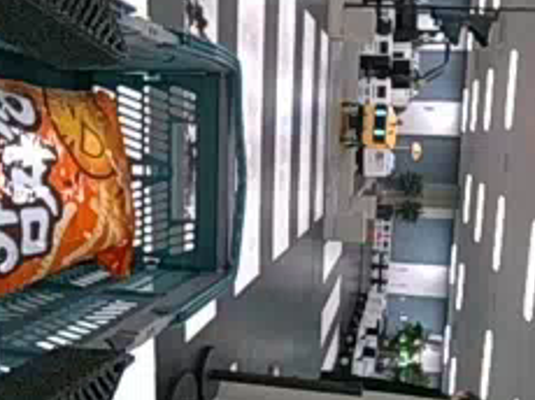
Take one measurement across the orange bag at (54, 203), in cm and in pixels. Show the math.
Physical span ≈ 12.8 cm
Edge pixels: (48, 88), (58, 269)
Span in the image = sqrt((58 - 48)^2 + (269 - 88)^2) = 181 px
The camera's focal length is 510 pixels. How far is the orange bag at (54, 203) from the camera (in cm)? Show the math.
Distance = focal length * physical span / span in the image = 510 * 12.8 / 181 = 36.1 cm
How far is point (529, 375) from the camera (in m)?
5.971
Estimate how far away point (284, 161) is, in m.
4.372
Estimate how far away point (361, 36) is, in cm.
651.9
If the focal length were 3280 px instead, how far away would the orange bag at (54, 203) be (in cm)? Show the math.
Distance = focal length * physical span / span in the image = 3280 * 12.8 / 181 = 232.0 cm
